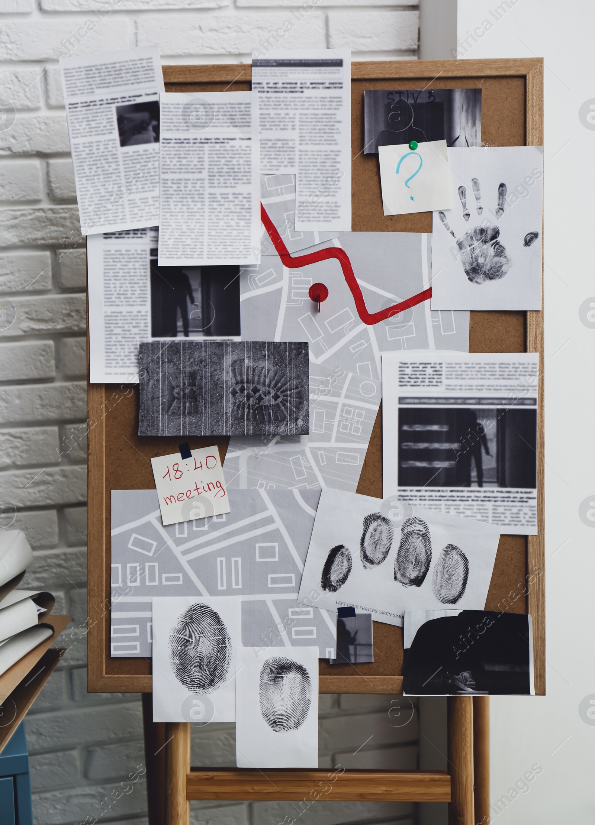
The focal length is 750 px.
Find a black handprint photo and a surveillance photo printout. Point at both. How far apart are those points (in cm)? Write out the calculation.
Black handprint photo: at (489, 232), depth ≈ 92.8 cm
Surveillance photo printout: at (463, 434), depth ≈ 93.3 cm
Offset across the image ≈ 25.3 cm
Depth offset = 93.3 - 92.8 = 0.5 cm
Total distance = sqrt(offset across the image^2 + depth offset^2) = sqrt(25.3^2 + 0.5^2) = 25.3 cm
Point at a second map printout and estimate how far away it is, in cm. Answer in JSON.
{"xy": [337, 353], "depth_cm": 93.6}
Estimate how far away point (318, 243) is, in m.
0.934
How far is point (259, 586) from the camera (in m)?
0.937
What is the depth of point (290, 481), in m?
0.940
